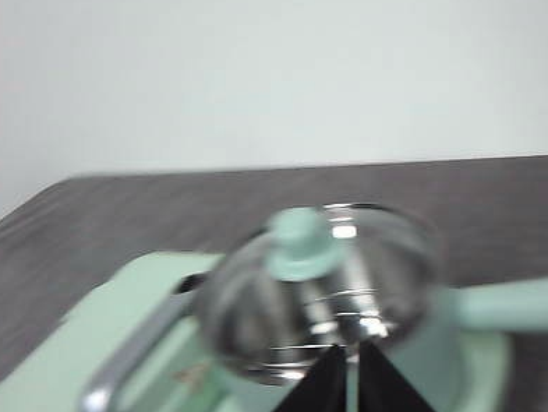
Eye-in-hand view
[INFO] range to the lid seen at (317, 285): 36.9cm.
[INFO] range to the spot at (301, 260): 36.6cm.
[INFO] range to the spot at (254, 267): 43.4cm.
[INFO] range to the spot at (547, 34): 64.4cm.
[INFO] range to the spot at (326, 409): 9.3cm.
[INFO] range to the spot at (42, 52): 101.7cm.
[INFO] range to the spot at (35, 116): 110.2cm.
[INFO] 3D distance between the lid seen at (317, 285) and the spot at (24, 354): 44.3cm.
